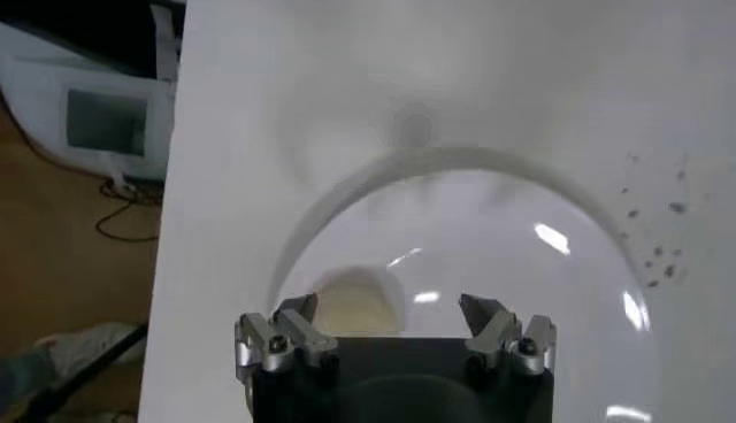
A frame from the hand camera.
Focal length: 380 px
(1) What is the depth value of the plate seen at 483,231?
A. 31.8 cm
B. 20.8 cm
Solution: A.
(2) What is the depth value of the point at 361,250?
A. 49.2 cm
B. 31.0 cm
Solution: B.
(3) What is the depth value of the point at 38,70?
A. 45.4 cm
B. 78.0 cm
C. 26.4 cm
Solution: B.
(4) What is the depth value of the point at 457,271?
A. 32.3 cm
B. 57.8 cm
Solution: A.
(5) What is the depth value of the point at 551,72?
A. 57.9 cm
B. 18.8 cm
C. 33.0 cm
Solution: C.
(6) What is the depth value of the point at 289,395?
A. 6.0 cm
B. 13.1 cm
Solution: B.
